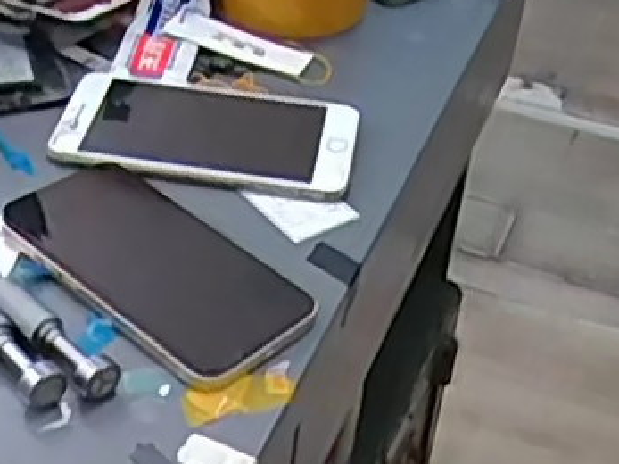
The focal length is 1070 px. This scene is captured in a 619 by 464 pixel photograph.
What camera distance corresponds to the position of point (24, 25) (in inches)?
24.29

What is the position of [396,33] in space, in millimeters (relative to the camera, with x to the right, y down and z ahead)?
(55, -126, 682)

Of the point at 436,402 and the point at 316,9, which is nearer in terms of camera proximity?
the point at 316,9

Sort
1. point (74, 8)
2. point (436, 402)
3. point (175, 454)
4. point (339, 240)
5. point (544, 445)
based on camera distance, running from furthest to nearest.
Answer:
point (544, 445)
point (436, 402)
point (74, 8)
point (339, 240)
point (175, 454)

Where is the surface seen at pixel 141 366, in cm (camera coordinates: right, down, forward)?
(-6.8, 5.5, 43.3)

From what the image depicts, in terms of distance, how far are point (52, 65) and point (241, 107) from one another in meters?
0.12

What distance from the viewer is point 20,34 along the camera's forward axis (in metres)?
0.62

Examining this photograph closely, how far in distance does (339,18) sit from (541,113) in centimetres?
148.1

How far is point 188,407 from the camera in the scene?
16.56 inches

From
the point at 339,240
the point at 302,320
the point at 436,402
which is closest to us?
the point at 302,320

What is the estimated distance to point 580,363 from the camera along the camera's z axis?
1.52m

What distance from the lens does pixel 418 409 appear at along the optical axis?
1073mm

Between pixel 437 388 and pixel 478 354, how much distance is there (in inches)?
18.24

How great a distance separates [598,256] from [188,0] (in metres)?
1.19

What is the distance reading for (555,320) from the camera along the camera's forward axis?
1.57m

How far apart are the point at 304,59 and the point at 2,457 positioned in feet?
1.09

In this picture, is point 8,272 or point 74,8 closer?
point 8,272

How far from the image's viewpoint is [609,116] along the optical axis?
209.0 centimetres

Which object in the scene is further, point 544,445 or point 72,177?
point 544,445

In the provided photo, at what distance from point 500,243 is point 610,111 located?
526 millimetres

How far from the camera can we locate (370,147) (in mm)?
572

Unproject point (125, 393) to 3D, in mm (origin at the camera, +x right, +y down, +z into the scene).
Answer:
(-73, 64, 423)

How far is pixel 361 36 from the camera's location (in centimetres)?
67.7
